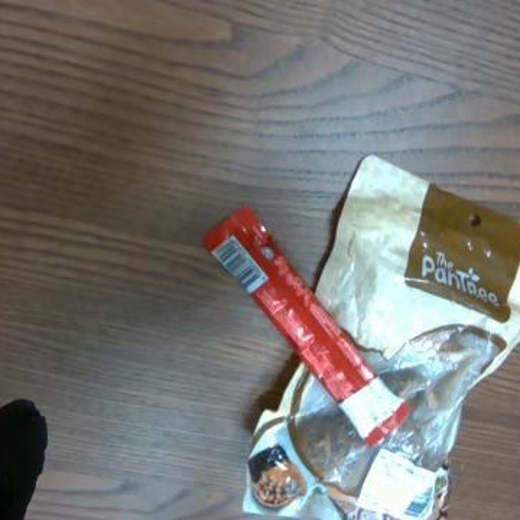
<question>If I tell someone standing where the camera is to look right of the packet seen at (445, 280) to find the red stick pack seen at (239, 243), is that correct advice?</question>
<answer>No</answer>
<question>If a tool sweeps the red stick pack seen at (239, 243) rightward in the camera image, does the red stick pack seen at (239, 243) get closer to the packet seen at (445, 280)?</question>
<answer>Yes</answer>
